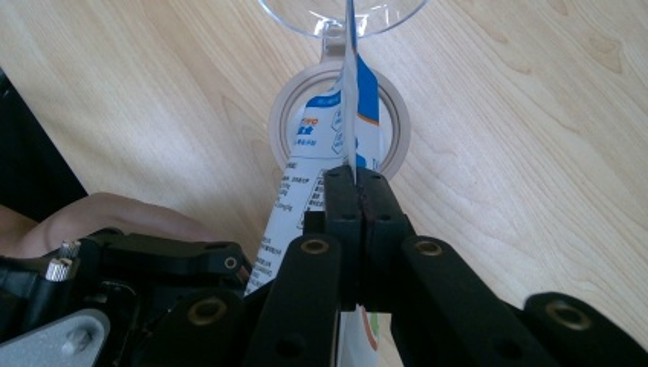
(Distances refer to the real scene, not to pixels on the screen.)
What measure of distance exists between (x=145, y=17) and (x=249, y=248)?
0.218 meters

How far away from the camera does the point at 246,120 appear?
0.279m

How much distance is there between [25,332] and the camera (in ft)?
0.331

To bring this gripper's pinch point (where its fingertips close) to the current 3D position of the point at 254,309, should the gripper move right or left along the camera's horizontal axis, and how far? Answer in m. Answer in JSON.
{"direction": "left", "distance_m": 0.022}

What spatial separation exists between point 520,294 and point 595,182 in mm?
113

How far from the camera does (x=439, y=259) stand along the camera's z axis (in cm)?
7.1

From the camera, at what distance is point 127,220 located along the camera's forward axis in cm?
18.4

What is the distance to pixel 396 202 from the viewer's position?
0.297 feet

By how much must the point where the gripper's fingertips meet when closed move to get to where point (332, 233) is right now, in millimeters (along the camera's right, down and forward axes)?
(-7, 6, -30)

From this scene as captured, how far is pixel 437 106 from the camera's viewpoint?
0.279 meters

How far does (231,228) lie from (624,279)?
1.067ft

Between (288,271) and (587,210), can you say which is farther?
(587,210)

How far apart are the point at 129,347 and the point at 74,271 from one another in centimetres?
3.8

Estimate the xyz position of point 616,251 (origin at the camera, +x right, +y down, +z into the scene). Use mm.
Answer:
(242, 56, 272)

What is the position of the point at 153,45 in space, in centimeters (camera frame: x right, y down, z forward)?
(-14.6, -11.9, 28.3)

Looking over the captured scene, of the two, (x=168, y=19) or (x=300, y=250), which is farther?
(x=168, y=19)

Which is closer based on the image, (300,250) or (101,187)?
(300,250)

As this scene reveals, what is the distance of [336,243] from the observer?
7.5 cm

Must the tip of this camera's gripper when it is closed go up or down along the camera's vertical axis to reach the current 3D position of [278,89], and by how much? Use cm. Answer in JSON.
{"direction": "up", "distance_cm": 8.6}

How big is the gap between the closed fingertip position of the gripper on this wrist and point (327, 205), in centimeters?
2.5

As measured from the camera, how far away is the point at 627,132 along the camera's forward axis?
0.912 ft

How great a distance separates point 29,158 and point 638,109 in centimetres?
54.8

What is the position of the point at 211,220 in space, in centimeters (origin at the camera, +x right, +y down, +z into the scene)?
(-9.2, 3.1, 27.4)

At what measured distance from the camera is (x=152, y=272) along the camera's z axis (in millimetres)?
134

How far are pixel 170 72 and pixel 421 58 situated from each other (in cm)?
21.4
